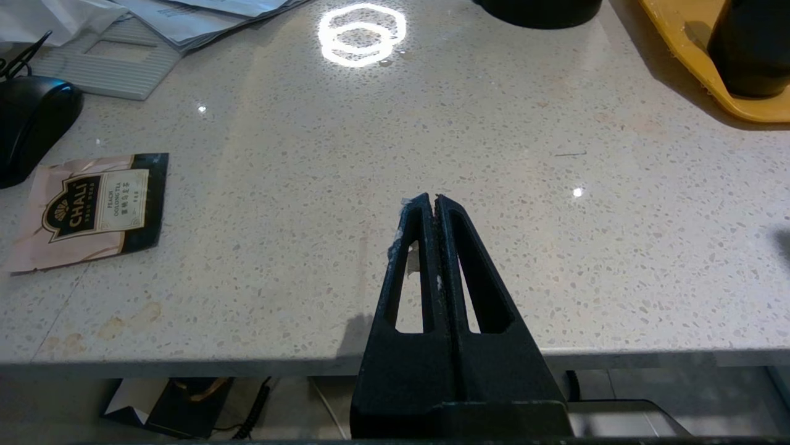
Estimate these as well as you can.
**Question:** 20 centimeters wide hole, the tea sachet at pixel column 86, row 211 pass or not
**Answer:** Yes

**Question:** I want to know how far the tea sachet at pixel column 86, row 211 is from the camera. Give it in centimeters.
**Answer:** 28.5 centimeters

